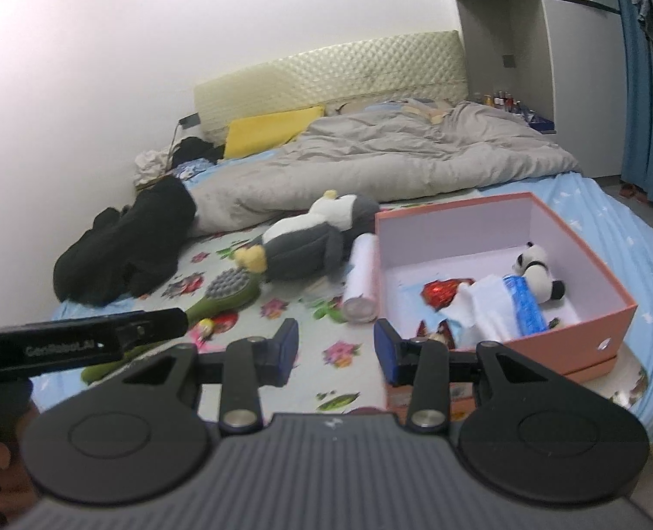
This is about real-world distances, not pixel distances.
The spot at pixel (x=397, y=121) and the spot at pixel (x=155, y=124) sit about 1995 mm from each other.
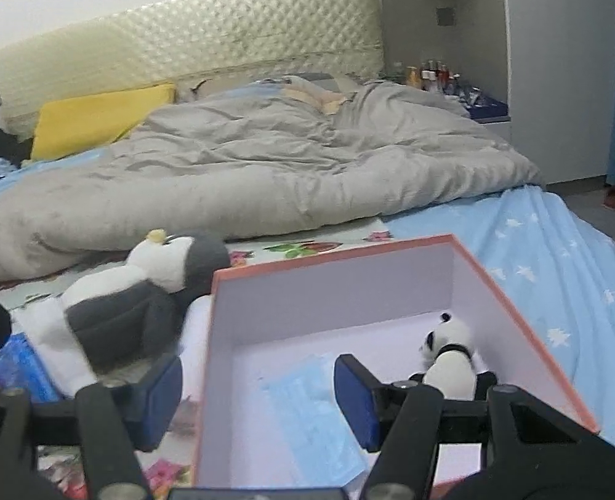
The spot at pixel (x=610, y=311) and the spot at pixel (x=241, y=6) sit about 1885 mm from each other.
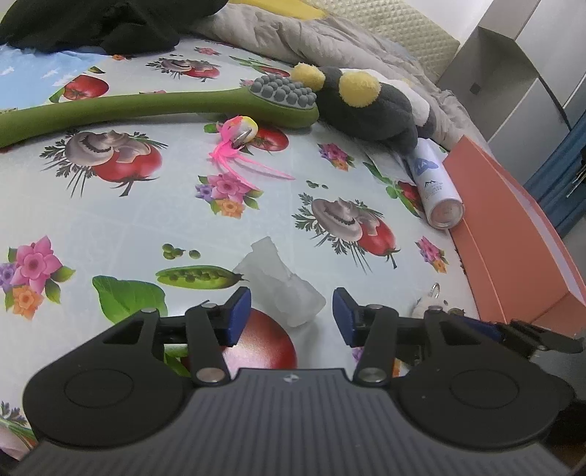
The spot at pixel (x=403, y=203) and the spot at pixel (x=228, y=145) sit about 253 mm from each other.
